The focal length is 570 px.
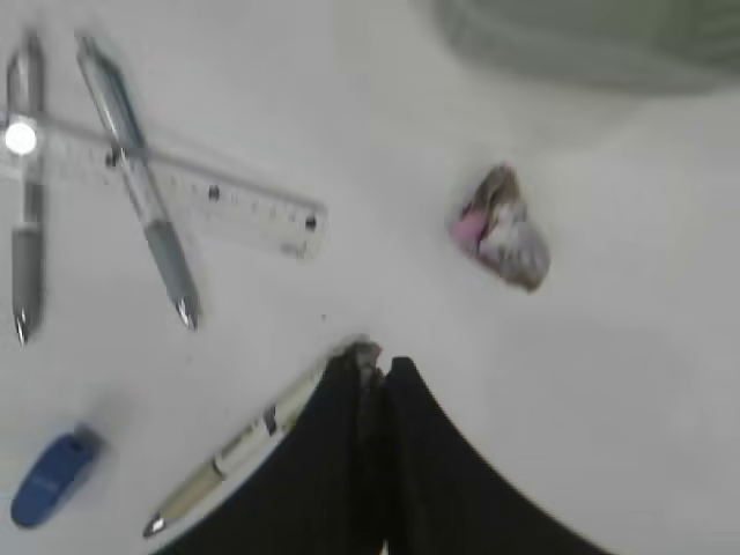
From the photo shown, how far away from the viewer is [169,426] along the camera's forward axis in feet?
1.00

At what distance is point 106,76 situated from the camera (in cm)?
27.5

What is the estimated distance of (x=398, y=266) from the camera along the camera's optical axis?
0.30 metres

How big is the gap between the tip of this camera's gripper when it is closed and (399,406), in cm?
2.7

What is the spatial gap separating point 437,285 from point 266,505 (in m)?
0.23

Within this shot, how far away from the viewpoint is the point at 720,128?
0.941 ft

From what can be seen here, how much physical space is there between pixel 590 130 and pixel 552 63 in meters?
0.04

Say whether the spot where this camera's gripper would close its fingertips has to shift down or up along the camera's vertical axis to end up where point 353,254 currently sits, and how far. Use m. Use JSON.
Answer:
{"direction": "up", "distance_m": 0.026}

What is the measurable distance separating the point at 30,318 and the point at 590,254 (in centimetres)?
28.9

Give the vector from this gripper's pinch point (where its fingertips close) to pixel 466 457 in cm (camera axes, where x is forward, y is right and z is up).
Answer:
(-4.1, 1.4, -0.3)

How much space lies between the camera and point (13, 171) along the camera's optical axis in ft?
0.94

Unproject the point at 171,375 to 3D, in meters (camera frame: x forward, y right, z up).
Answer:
(0.302, -0.107, -0.064)

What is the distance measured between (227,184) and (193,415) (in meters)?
0.12

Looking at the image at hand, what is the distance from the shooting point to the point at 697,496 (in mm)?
310

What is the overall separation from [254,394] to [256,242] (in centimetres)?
8.2

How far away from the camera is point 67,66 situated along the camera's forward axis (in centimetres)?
28.1

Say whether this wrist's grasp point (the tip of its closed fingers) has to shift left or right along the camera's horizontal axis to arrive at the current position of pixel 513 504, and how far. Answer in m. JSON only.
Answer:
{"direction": "right", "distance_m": 0.018}

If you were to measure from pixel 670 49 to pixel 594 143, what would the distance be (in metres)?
0.05

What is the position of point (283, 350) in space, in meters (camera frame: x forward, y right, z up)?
(0.301, -0.047, -0.051)

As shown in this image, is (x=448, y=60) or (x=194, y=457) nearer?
(x=448, y=60)

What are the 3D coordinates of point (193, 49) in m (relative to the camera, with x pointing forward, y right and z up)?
(0.281, -0.088, 0.101)

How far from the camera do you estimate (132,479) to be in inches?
12.15

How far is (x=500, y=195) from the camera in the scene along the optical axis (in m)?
0.27

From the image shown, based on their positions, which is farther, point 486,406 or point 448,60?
point 486,406
